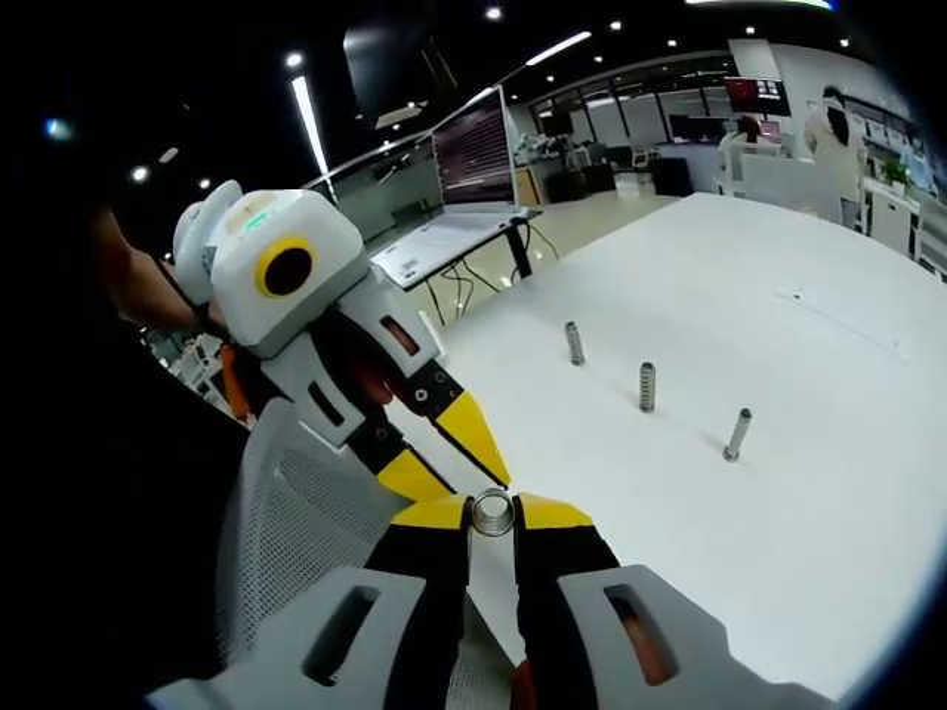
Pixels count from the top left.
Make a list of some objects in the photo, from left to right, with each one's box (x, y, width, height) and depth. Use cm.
1. gray mesh chair: [218, 399, 295, 311], 20.7 cm
2. silver laptop: [371, 87, 157, 201], 54.2 cm
3. black monitor: [542, 112, 32, 26], 408.7 cm

